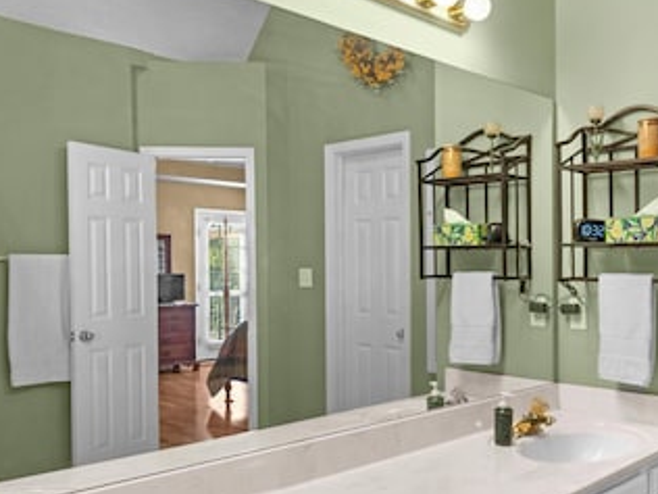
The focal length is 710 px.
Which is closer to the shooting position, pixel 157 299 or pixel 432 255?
pixel 157 299

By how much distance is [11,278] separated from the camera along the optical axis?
1.38 m

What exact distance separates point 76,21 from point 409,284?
3.52ft

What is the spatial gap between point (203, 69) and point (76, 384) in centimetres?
71

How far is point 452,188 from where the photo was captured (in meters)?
2.20

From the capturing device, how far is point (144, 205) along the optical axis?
60.1 inches

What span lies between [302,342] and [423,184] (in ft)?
2.02

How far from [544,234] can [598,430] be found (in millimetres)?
721

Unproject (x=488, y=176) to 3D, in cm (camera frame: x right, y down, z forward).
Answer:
(54, -24, 233)

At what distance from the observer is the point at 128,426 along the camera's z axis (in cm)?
154

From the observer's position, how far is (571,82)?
254 centimetres

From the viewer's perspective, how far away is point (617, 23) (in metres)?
2.41

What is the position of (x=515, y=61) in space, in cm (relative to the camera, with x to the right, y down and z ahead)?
(66, -65, 246)

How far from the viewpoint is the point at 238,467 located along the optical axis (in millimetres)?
1664

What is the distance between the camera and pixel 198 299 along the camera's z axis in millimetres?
1607

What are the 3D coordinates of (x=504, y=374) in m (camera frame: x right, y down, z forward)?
(0.63, 0.45, 2.45)

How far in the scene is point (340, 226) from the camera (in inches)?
74.5

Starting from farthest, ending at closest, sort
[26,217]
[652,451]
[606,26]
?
[606,26]
[652,451]
[26,217]

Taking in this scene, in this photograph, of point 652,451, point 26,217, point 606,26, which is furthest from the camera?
point 606,26

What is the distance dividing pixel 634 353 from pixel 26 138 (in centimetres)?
181

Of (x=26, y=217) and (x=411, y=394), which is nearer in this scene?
(x=26, y=217)

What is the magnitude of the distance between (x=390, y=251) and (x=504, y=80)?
0.84 metres
